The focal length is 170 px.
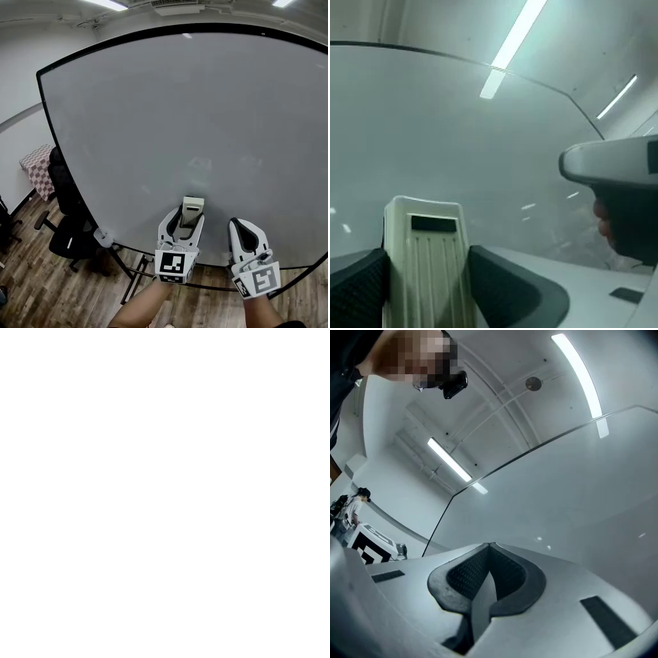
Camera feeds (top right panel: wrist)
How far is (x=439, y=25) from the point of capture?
1769 millimetres

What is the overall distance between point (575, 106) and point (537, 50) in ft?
8.137

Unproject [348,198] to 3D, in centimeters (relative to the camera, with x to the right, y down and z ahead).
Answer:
(-11.9, 3.0, 10.7)

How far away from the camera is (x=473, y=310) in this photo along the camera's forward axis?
3.32 inches

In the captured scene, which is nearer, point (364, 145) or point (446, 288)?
point (446, 288)

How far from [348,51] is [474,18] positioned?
7.898 ft

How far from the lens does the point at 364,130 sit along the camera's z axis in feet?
0.499

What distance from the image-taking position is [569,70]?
320.6 centimetres

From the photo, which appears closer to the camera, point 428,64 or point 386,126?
point 386,126

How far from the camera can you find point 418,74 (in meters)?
0.282

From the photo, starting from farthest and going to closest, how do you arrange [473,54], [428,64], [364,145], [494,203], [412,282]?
[473,54]
[428,64]
[494,203]
[364,145]
[412,282]

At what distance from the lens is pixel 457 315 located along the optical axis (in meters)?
0.077

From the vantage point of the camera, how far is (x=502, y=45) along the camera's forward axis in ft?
5.430

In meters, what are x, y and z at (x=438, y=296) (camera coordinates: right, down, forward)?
(-0.024, 0.074, 0.077)

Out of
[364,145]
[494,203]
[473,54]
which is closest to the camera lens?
[364,145]

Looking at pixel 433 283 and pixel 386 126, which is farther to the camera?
pixel 386 126

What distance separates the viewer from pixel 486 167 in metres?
0.223

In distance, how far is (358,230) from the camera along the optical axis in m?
0.099

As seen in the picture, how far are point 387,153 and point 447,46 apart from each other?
2569 mm

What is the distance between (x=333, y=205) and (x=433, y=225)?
9.3cm

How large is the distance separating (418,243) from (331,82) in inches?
10.61

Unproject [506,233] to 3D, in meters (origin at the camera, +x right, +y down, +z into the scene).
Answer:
(0.016, 0.072, 0.181)
